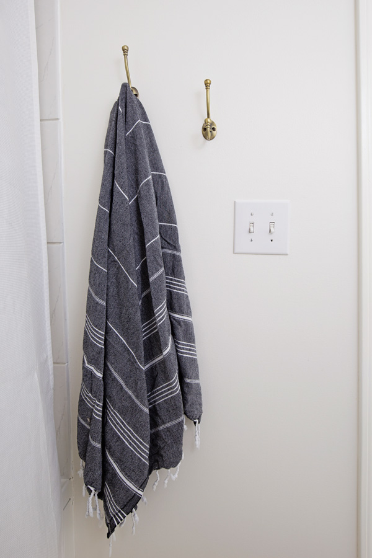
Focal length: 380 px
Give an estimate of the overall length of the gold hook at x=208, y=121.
12.8 cm
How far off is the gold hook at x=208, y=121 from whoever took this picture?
79.5 cm
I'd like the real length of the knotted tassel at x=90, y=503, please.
5.9 cm
